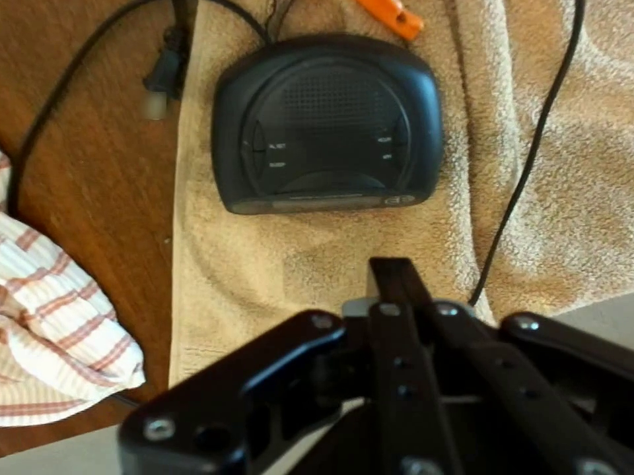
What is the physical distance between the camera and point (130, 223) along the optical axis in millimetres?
329

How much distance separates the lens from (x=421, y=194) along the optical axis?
1.009 ft

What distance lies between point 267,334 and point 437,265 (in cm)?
25.5

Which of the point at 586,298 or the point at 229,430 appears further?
the point at 586,298

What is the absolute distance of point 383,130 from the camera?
276mm

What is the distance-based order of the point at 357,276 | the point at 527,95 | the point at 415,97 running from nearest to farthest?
the point at 415,97 < the point at 527,95 < the point at 357,276

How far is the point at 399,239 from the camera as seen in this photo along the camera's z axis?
1.152 feet

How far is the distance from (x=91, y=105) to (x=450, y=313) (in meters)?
0.263

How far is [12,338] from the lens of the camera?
1.061 ft

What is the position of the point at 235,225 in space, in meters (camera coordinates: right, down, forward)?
(-0.056, -0.008, 0.333)

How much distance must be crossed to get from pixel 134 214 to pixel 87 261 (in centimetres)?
5.1

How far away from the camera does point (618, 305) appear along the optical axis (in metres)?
0.403

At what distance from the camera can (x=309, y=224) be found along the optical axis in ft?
1.130

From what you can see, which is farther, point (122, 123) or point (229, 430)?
point (122, 123)

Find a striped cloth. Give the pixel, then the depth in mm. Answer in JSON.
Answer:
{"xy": [6, 297], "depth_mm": 317}

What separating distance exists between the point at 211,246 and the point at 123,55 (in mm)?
133

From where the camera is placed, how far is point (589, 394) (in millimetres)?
109

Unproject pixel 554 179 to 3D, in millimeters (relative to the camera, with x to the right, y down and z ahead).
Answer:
(168, -42, 351)
